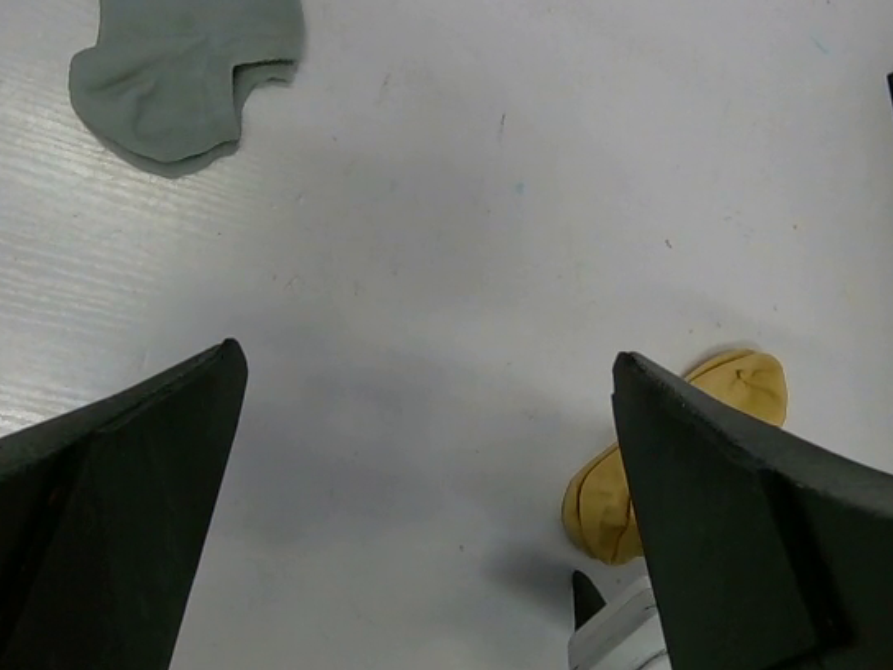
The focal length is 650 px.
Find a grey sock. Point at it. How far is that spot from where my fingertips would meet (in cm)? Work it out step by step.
Where the fingertips would meet: at (426, 363), depth: about 14.9 cm
Grey sock: at (192, 20), depth: about 26.1 cm
Forward = object depth - fingertip depth = 26.1 - 14.9 = 11.2 cm
Right of the fingertips: about -10.0 cm
Down from the fingertips: about -12.6 cm
Straight-line distance = sqrt(forward^2 + right^2 + down^2) = sqrt(11.2^2 + (-10.0)^2 + (-12.6)^2) = 19.6 cm
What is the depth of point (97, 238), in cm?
26.2
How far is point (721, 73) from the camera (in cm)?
38.8
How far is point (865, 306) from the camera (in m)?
0.45
